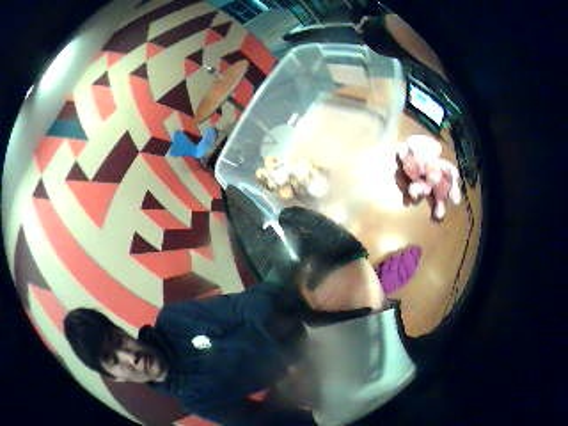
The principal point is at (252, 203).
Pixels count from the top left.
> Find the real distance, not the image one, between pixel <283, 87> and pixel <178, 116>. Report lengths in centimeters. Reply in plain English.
Pixel <178, 116> lies at a distance from pixel <283, 87> of about 213.8 centimeters.
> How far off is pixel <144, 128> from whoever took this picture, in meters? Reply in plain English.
Relative to the camera, pixel <144, 128> sits at a depth of 1.443 meters.
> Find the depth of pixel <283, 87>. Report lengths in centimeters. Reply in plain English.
The distance from the camera to pixel <283, 87> is 28.8 centimeters.
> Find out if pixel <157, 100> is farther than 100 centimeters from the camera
Yes
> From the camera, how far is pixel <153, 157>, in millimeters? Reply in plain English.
The estimated depth of pixel <153, 157> from the camera is 1566 millimeters.
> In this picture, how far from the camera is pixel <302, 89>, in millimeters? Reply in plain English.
Seen from the camera, pixel <302, 89> lies at a depth of 314 millimeters.
